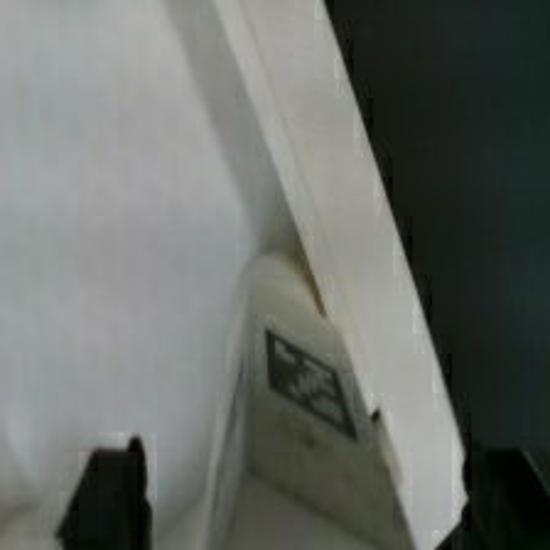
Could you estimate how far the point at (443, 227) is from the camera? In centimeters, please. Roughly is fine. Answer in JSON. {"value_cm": 15}
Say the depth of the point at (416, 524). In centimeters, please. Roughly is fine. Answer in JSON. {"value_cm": 13}
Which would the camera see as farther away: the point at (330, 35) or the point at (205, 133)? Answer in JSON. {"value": "point at (205, 133)"}
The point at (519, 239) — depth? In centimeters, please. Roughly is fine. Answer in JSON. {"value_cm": 15}
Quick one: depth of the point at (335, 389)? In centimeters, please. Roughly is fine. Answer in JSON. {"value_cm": 9}
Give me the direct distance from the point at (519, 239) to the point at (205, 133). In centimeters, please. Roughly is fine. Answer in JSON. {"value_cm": 12}
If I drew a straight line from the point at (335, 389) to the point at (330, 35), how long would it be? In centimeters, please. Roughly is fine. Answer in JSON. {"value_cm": 6}
